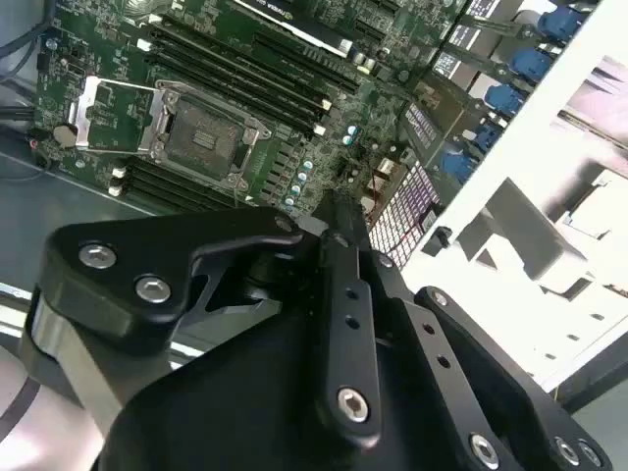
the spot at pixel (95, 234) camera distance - 7.7 centimetres.
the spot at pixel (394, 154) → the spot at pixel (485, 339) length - 25.5 centimetres.
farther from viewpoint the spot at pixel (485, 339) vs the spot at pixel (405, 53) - The spot at pixel (405, 53).
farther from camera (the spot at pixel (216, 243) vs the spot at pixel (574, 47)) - The spot at pixel (574, 47).
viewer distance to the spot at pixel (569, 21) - 17.7 centimetres.
